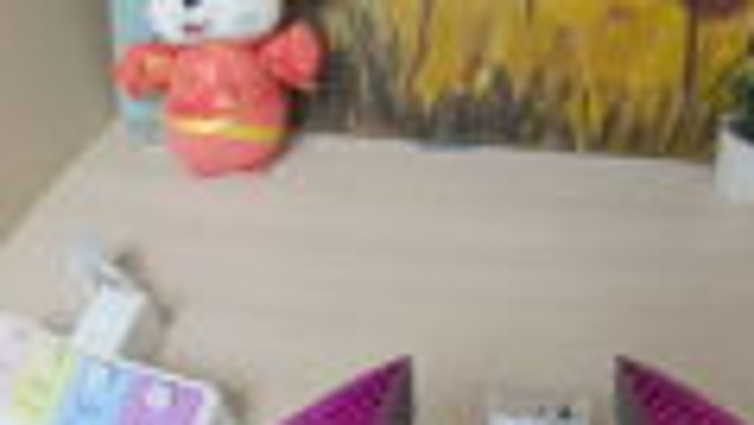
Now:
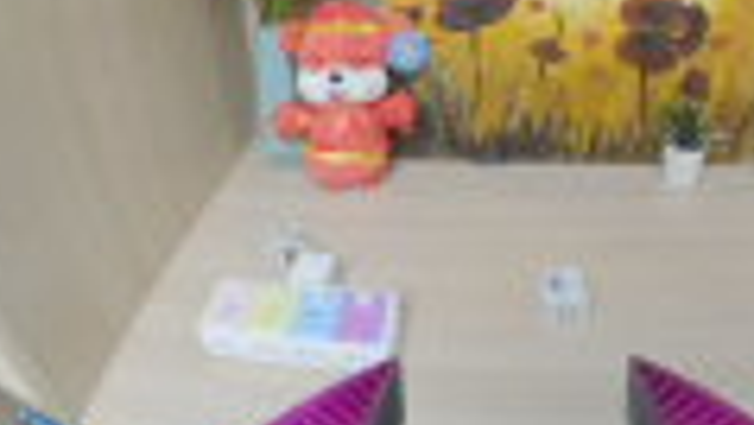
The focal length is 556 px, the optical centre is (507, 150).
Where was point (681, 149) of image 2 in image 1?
[745, 141]
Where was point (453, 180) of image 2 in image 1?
[379, 171]
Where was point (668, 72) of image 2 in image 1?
[733, 19]
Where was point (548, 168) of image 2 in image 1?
[533, 157]
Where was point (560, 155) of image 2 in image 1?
[554, 140]
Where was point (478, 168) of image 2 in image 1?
[423, 152]
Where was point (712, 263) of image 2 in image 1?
out of view
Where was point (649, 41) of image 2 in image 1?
out of view
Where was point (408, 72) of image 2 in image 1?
out of view
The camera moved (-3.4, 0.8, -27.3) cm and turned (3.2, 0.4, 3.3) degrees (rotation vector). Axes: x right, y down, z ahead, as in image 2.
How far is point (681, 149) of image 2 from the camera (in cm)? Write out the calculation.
Same point in image 1: (745, 141)
Lens distortion: too large to triangulate
Depth ≈ 68.3 cm
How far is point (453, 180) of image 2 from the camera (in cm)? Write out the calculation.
Same point in image 1: (379, 171)
Lens distortion: small
Without the rotation = (379, 171) rotated by (-3.2, -0.4, -3.3) degrees = (377, 210)
Disparity in x = 377 - 453 = -76 px
Pixels from centre = 377 - 507 = -130 px
Depth = (focal length × move right - pixels from centre × move ahead) / disparity = (556 × (-3.4) - (-130) × (-27.3)) / (-76) = (-1890.4 - 3549) / (-76) = -5439.4 / (-76) = 71.6 cm
